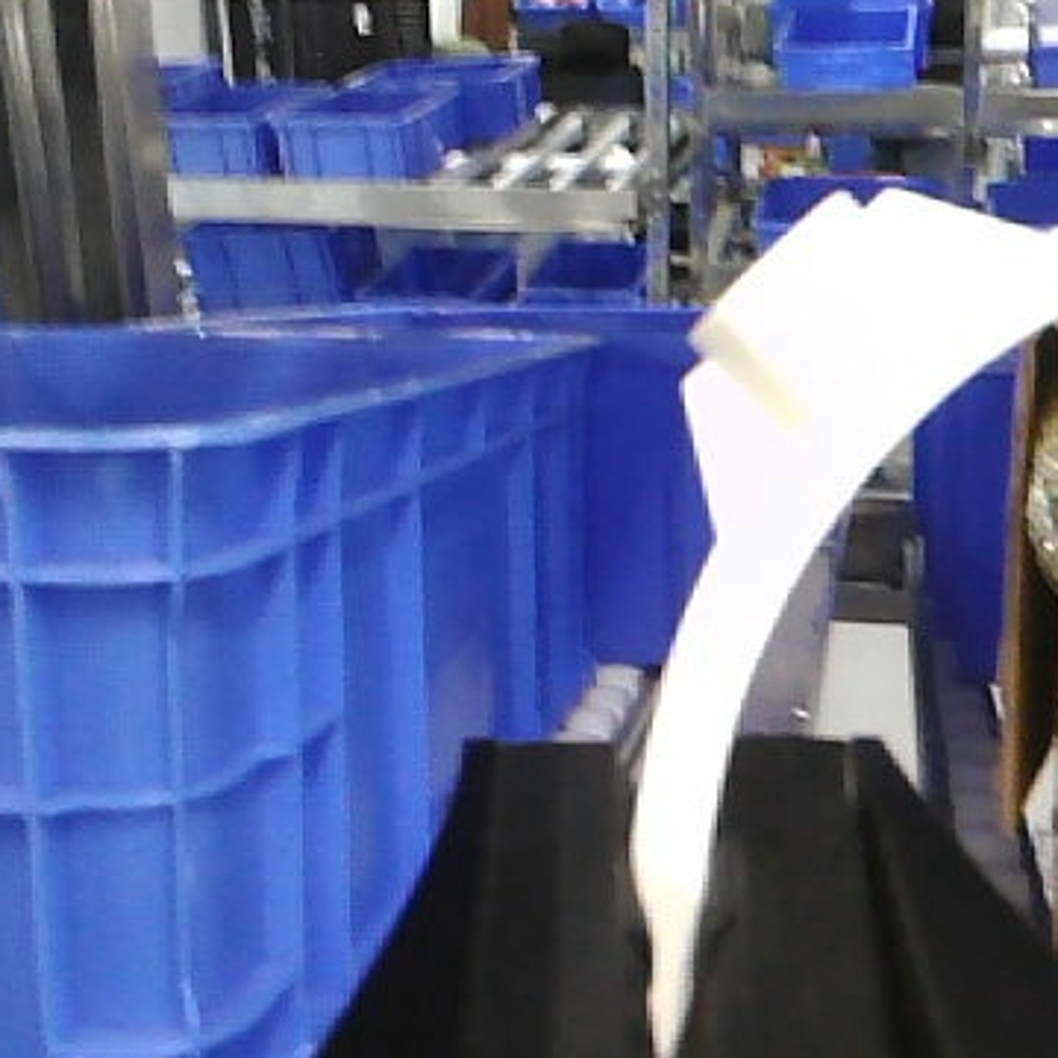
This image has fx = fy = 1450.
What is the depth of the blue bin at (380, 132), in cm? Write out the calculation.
True size ≈ 31.3 cm
Edge pixels: (277, 132), (442, 132)
Size in the image = 442 − 277 = 165 px
Distance from the camera = focal length × true size / size in the image = 1450 × 31.3 / 165 = 275.1 cm
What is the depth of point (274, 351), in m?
0.707
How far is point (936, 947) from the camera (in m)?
0.085
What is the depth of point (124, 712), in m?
0.317
